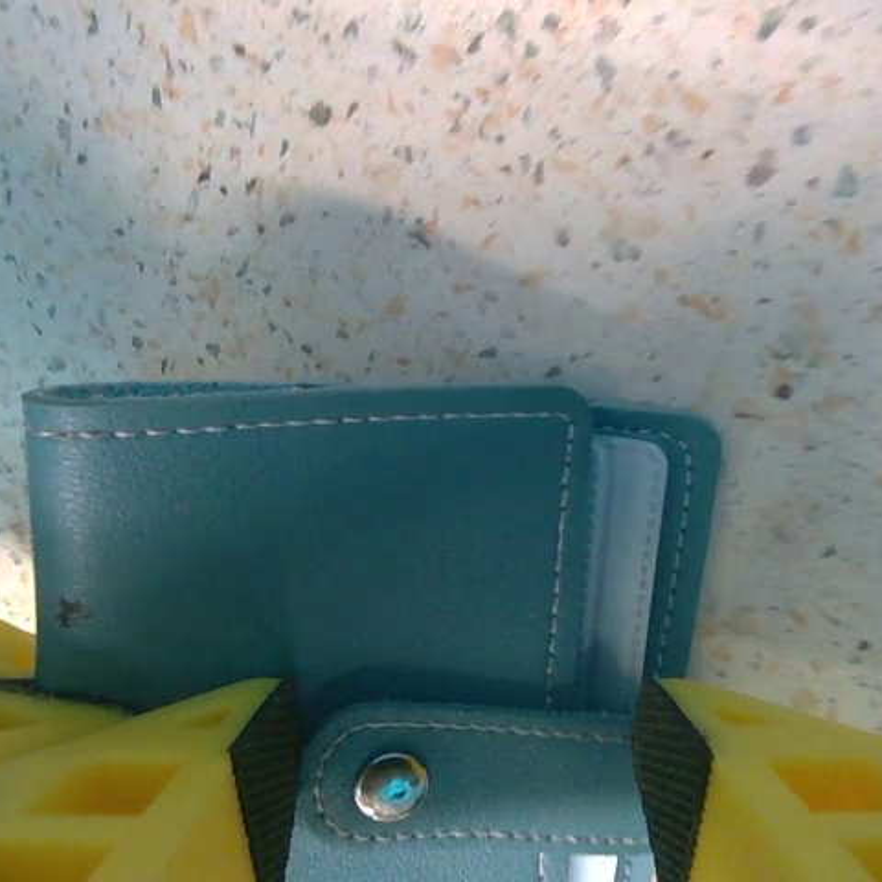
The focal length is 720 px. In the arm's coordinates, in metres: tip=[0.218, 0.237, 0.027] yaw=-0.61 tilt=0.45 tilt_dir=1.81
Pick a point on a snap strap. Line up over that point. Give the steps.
Snap strap: at (419, 794)
Going straight down, the gripper lands at: (469, 715)
Offset right in the picture ≈ -0.006 m
Offset up in the picture ≈ -0.011 m
Picture right, in the arm's axes = (cos(yaw), sin(yaw)) = (cos(-0.61), sin(-0.61)) = (0.820, -0.573)
Picture up, in the arm's axes = (-sin(yaw), cos(yaw)) = (0.573, 0.820)
Move = offset right × picture right + offset up × picture up = -0.006 × (0.820, -0.573) + (-0.011) × (0.573, 0.820) = (-0.011, -0.006) m
New position = tip + move = (0.218, 0.237) + (-0.011, -0.006) = (0.207, 0.231) m
Distance to move = √((-0.011)² + (-0.006)²) = 0.013 m
Lined up to begin with (within 0.02 m)? 0.013 < 0.02, so yes
